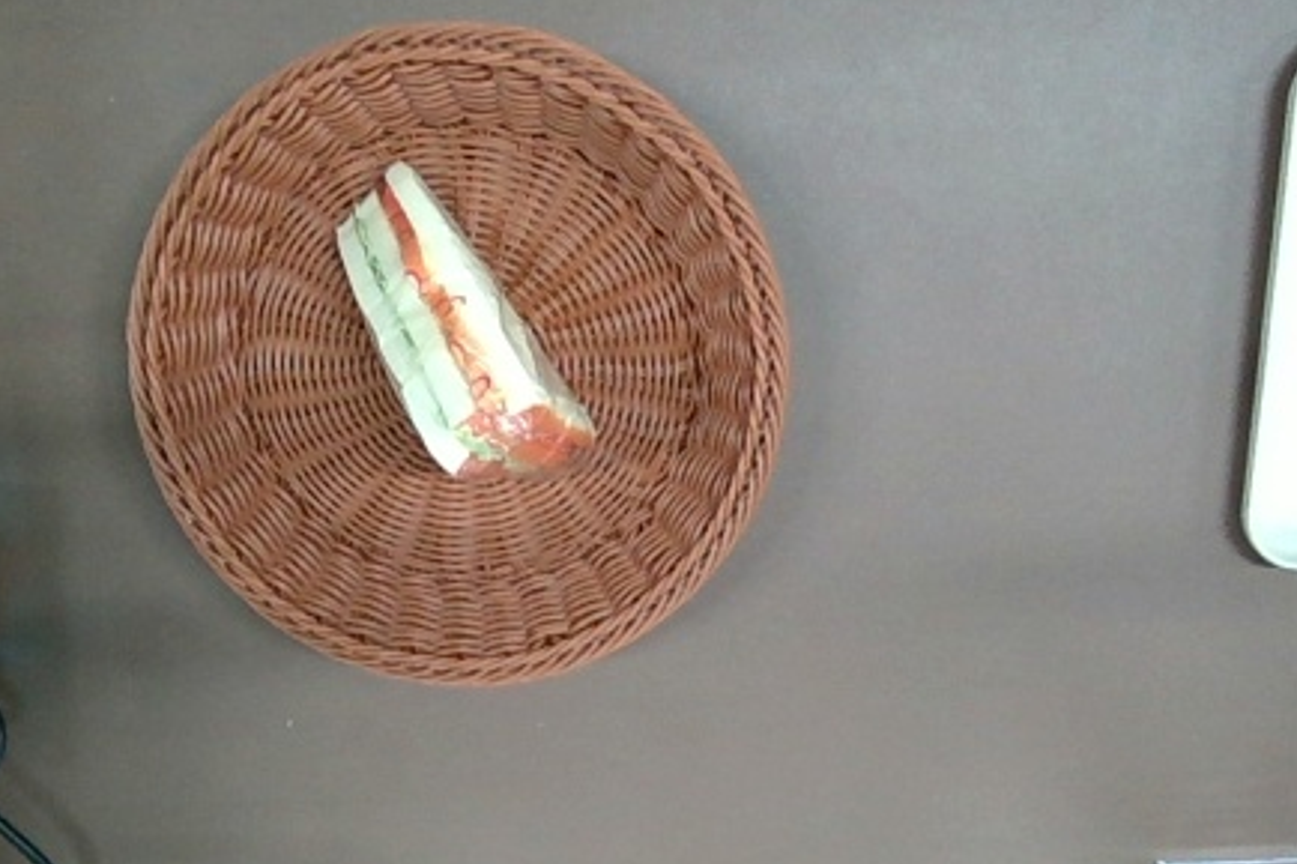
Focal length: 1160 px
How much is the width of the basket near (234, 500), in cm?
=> Around 29.2 centimeters, I'd say.
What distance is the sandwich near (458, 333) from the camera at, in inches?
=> Roughly 18.2 inches.
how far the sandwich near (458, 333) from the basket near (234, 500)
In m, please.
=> Straight line: 0.160 meters.
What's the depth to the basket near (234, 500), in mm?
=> 551 millimeters, roughly.
